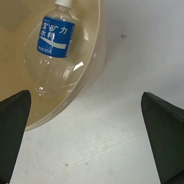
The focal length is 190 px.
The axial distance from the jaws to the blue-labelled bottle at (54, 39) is 18.0 cm.
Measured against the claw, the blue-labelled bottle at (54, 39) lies left.
